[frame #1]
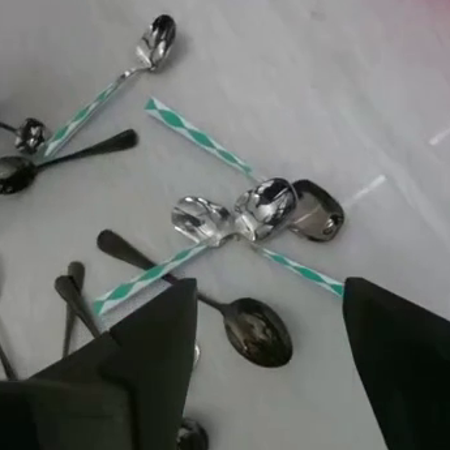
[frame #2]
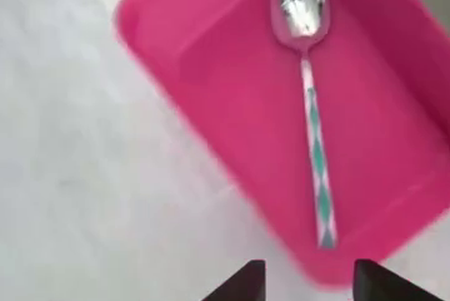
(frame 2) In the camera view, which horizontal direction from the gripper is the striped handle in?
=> Right.
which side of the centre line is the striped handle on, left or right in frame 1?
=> Left.
